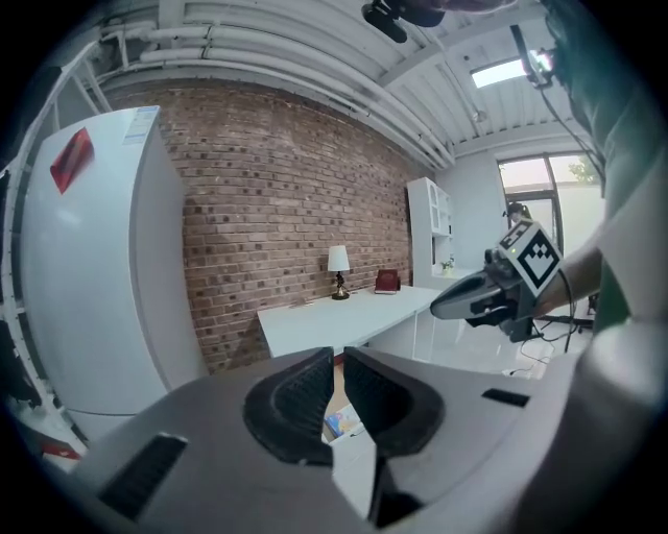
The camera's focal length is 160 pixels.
- real distance the point at column 467, row 284 to the point at column 318, row 155: 1.34 metres
- real distance the point at column 403, row 259 to the point at column 456, row 233: 1.33 metres
- real distance the point at column 416, row 208 to the point at column 406, row 236: 0.36 metres
- measured depth of the point at column 272, row 296: 0.97 metres
- camera-nearest of the point at column 416, row 208 and the point at column 318, row 155: the point at column 318, row 155
